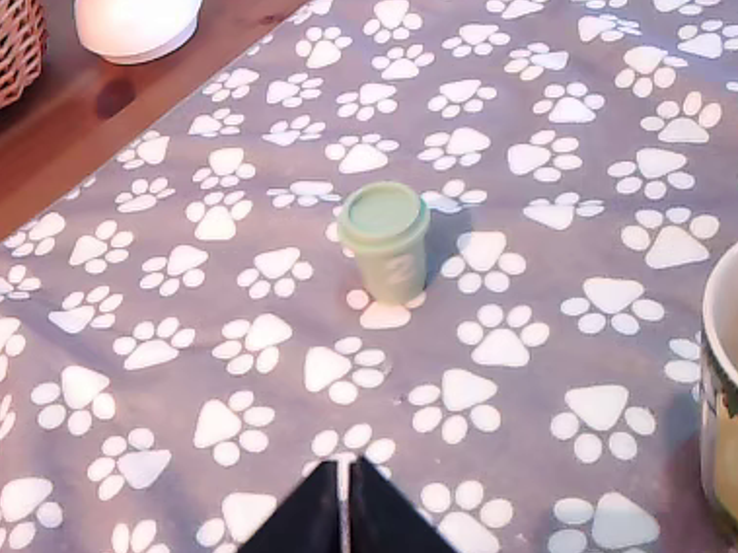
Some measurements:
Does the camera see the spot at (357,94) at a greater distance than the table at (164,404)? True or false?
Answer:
True.
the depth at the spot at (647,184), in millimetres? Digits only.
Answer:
384
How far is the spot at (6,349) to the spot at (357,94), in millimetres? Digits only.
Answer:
221
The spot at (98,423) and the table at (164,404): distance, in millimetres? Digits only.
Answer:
27
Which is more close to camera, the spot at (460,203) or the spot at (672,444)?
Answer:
spot at (672,444)
